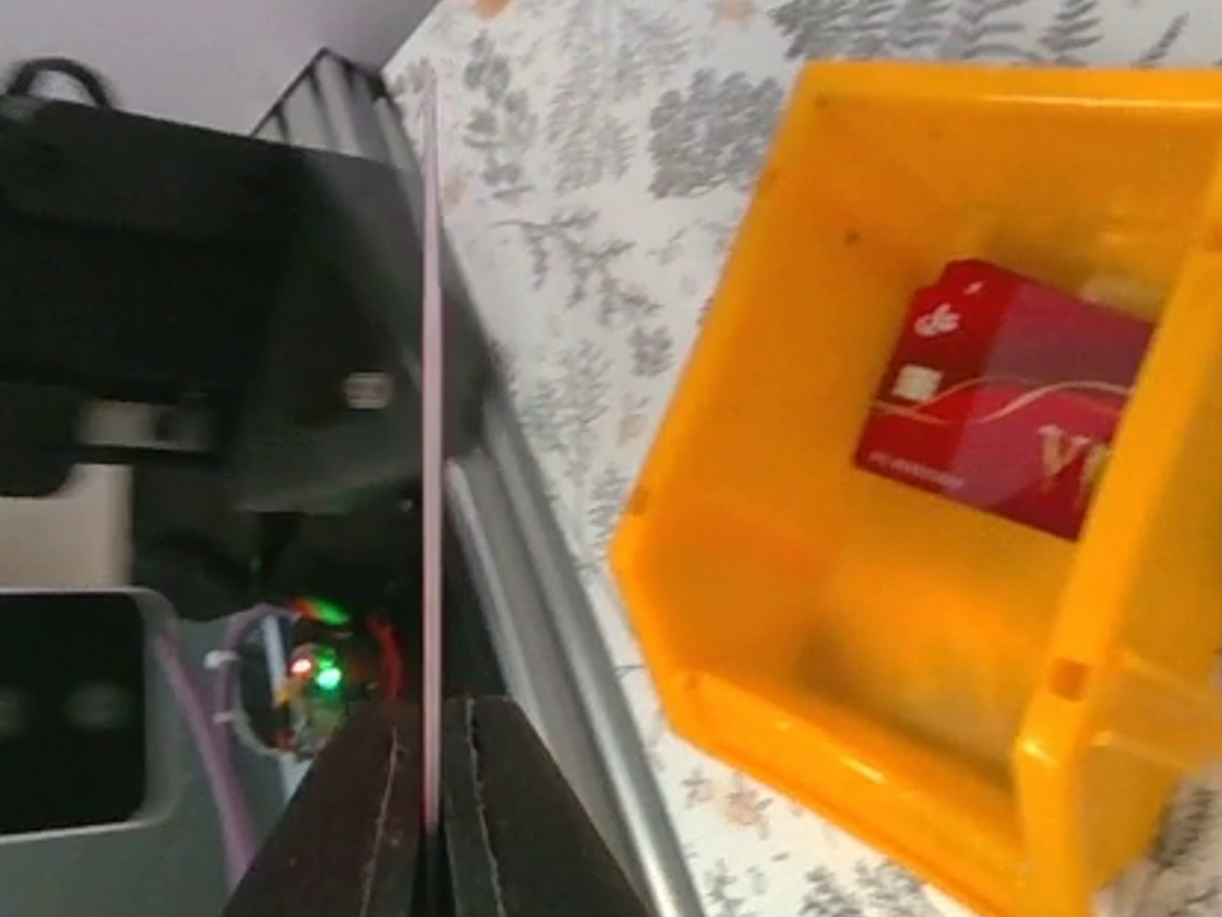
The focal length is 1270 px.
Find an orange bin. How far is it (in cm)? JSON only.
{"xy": [939, 667], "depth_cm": 32.5}
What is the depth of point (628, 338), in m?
0.456
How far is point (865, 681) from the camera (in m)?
0.338
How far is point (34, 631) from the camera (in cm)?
22.5
